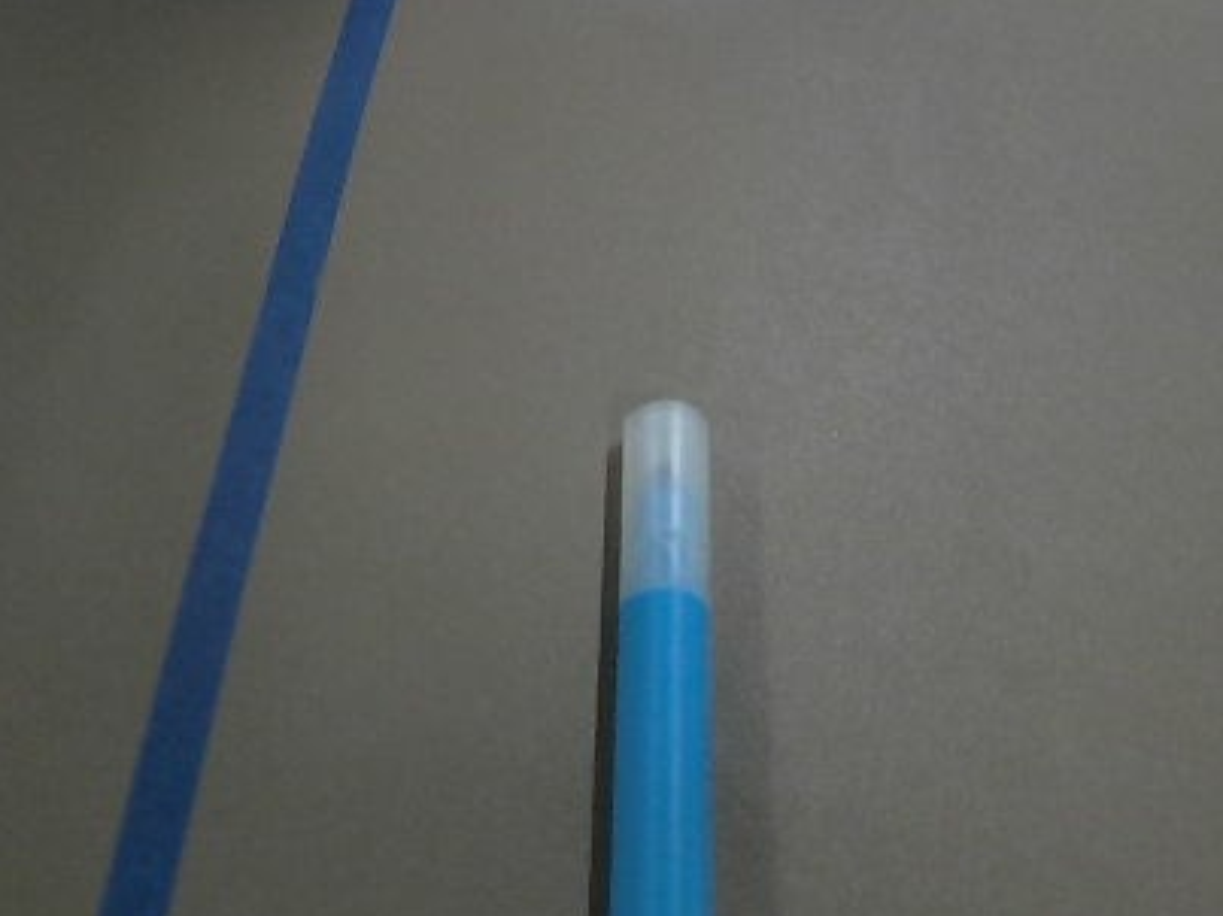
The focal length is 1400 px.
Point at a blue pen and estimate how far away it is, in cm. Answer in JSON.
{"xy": [660, 838], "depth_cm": 21.0}
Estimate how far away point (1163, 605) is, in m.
0.25
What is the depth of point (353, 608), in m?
0.24
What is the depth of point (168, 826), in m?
0.21
